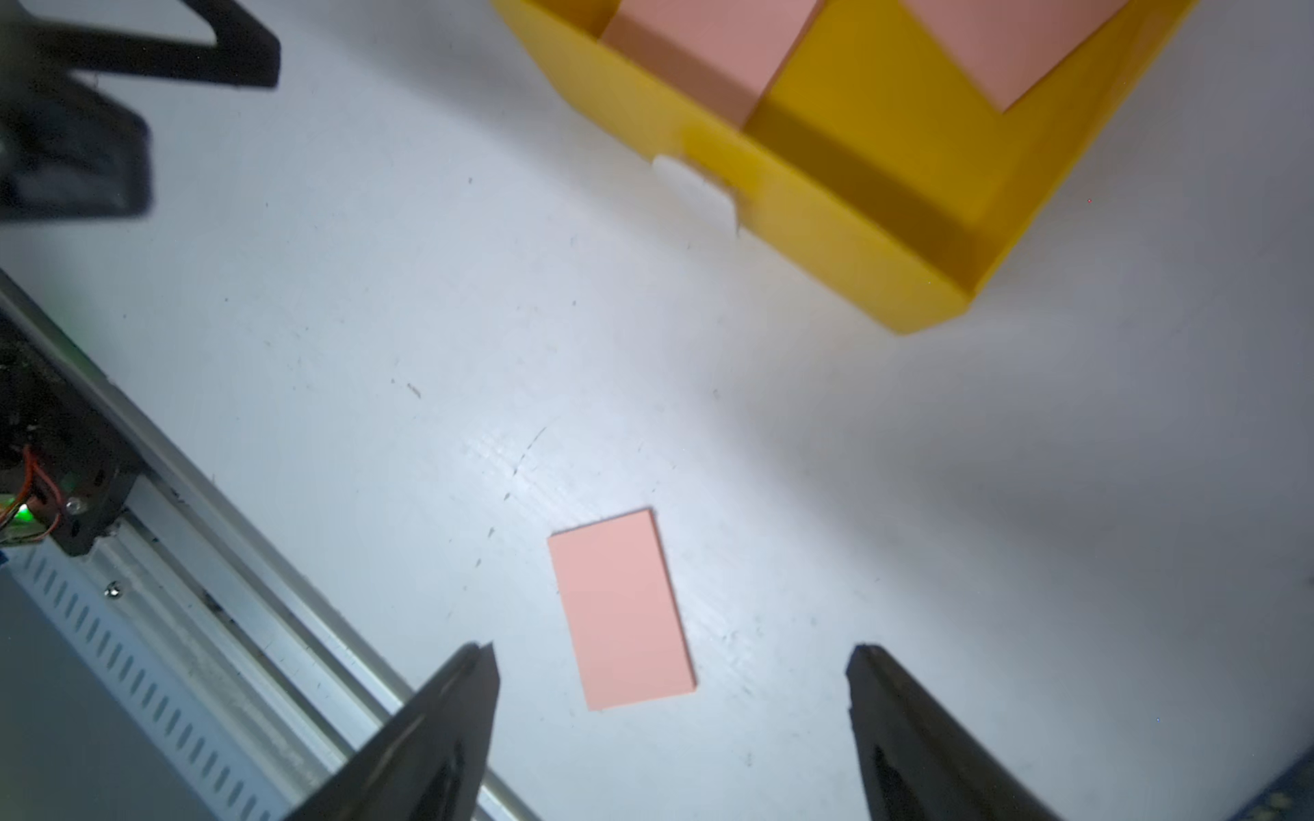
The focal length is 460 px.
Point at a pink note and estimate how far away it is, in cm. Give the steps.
Pixel: (627, 634)
Opposite edges: (568, 625), (673, 600)
Apparent size = √((673 - 568)² + (625 - 600)²) = 108 px
Physical size ≈ 5.1 cm
Distance from the camera = focal length · physical size / apparent size = 460 · 5.1 / 108 = 21.7 cm
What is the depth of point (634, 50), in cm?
20.2
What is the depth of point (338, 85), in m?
0.240
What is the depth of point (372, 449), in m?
0.237
